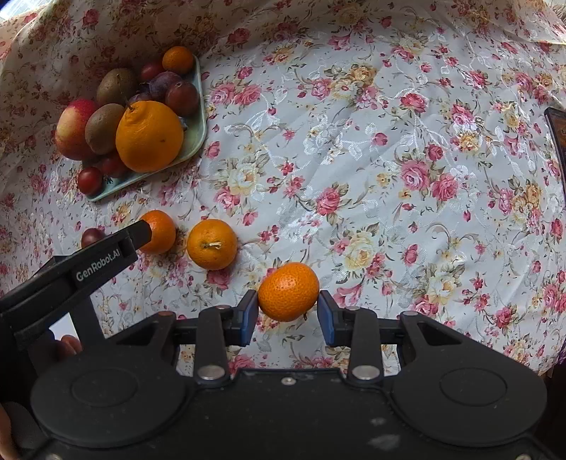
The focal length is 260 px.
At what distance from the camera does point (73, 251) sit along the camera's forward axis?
255 mm

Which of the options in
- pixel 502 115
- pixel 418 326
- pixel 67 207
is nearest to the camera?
pixel 418 326

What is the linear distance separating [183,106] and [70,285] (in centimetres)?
19.8

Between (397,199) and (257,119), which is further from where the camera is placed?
(257,119)

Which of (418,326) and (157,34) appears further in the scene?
(157,34)

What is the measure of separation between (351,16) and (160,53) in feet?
0.72

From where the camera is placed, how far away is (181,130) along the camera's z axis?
21.4cm

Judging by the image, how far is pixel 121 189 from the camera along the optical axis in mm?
250

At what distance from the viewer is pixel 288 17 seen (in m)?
0.21

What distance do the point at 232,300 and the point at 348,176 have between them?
14.6cm

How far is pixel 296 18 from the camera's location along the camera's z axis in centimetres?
21.2

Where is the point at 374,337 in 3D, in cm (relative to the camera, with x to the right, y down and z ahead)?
(2.5, 3.2, 7.2)

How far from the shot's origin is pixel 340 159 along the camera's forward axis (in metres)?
0.22

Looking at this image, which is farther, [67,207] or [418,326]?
[67,207]

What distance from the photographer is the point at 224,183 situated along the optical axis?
23.0 centimetres

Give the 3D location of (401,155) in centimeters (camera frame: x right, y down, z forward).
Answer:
(9.7, -6.7, 20.9)

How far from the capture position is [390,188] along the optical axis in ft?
0.69

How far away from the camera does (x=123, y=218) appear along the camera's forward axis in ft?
0.80

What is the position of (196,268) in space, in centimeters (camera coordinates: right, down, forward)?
(-8.6, 3.4, 22.9)

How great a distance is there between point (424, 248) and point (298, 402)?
0.627 ft

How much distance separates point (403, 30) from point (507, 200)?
0.22 m

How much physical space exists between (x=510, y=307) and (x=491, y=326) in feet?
0.09

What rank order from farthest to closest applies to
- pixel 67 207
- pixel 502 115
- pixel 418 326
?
pixel 67 207 > pixel 502 115 > pixel 418 326
